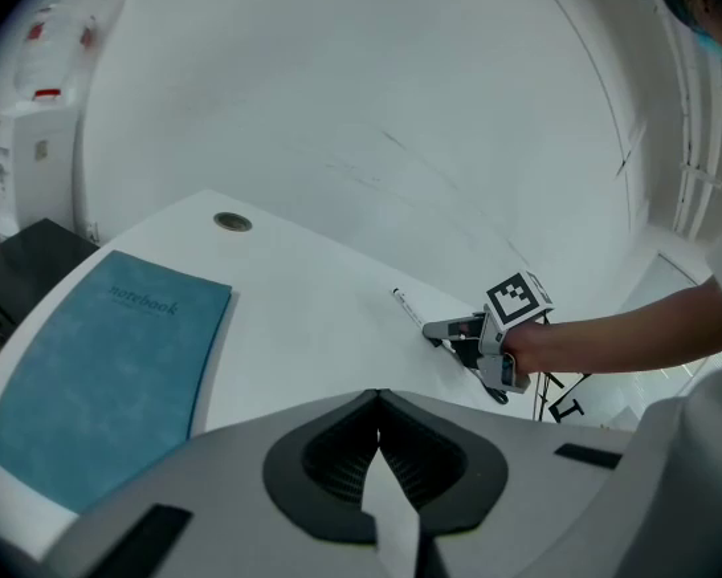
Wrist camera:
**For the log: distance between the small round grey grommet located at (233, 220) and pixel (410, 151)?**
54.2 cm.

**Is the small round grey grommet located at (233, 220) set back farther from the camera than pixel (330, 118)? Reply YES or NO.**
NO.

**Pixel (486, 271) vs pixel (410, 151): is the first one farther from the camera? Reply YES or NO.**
YES.

